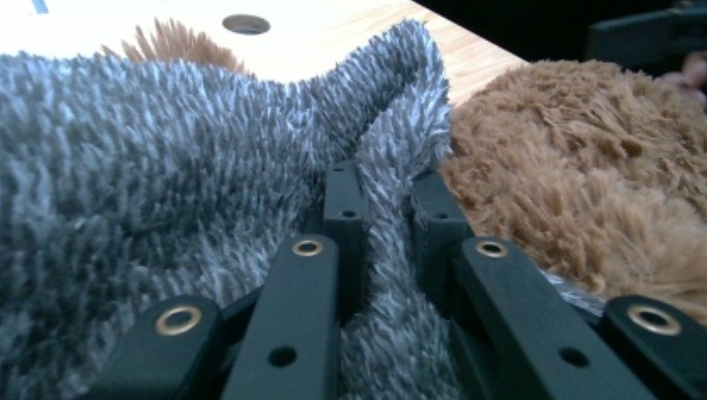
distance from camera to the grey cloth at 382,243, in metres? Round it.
0.09
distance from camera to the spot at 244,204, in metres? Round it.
0.11
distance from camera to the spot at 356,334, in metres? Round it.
0.08
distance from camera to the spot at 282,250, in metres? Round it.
0.08
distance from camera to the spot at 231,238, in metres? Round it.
0.11
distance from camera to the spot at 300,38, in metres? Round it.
0.39
